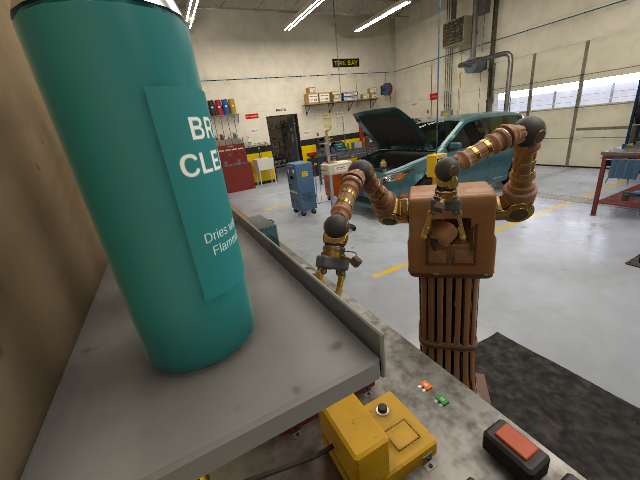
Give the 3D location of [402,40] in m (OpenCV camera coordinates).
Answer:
(2.935, -7.097, 10.687)

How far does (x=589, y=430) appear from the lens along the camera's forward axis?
1553 millimetres

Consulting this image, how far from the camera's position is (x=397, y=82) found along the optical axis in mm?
11403

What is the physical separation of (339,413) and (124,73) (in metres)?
0.713

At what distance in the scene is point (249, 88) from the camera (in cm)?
923.2

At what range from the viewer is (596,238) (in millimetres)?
3594

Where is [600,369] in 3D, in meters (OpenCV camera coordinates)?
(1.771, 0.818, 1.897)

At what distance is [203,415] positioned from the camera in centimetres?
13.8

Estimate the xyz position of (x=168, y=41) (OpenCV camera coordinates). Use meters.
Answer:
(-0.063, -0.083, 0.125)

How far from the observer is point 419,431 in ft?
2.344

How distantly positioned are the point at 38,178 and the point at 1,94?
0.058 m

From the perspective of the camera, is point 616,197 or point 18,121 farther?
point 616,197

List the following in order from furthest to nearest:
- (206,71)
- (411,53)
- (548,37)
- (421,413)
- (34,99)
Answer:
(411,53), (206,71), (548,37), (421,413), (34,99)

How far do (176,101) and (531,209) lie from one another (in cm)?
129.1

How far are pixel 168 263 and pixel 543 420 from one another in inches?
86.10

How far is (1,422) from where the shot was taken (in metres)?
0.122

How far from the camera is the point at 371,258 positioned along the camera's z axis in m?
3.794

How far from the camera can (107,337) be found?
20.5 cm

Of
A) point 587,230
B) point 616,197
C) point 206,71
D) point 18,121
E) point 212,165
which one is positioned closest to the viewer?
point 212,165

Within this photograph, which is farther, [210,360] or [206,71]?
[206,71]

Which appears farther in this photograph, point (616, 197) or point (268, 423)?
point (616, 197)

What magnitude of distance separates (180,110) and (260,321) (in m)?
0.133

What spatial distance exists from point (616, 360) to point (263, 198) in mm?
7216
